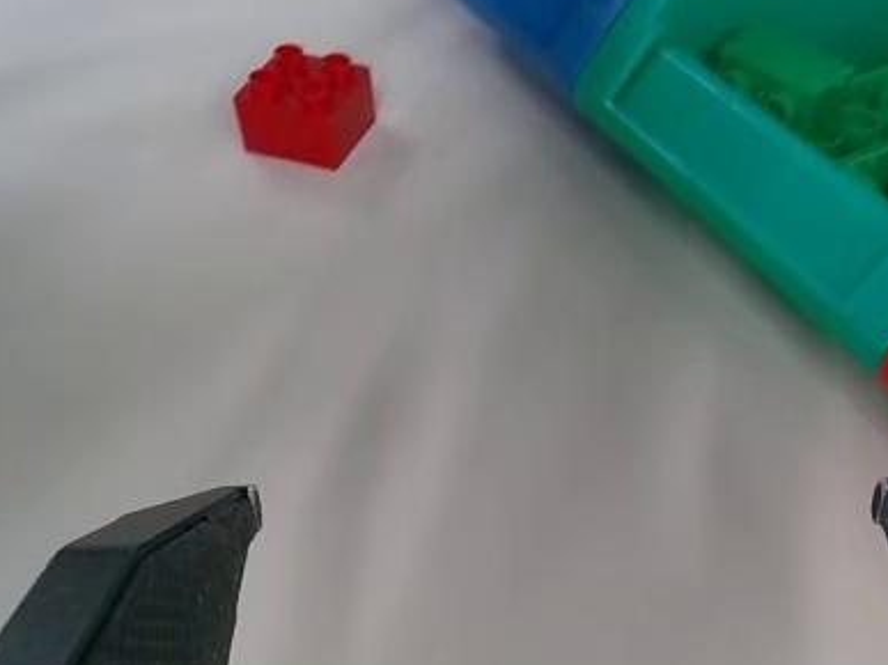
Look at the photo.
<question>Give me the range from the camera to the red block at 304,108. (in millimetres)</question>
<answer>259 millimetres.</answer>
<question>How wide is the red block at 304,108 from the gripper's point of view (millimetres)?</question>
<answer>40 millimetres.</answer>
